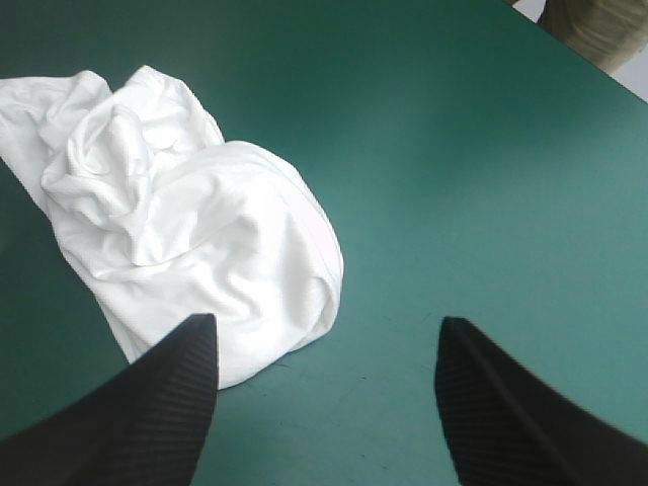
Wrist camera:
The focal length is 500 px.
From this vantage point, how far off is the T-shirt @ column 193, row 233?
The depth is 15.6 in.
Find which of pixel column 355, row 372 and pixel column 627, row 253 lies farther from the camera.
The farther one is pixel column 627, row 253.
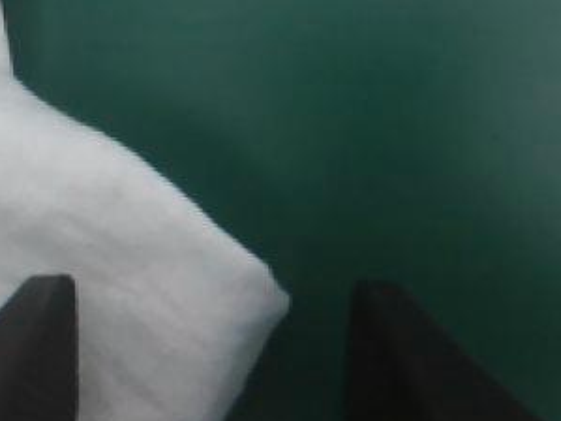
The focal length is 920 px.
From this vantage point, how far off is pixel column 194, row 296?
The depth is 4.8 in.
Find which of pixel column 45, row 373 and pixel column 513, row 382 lies farther from the camera.
The farther one is pixel column 513, row 382.
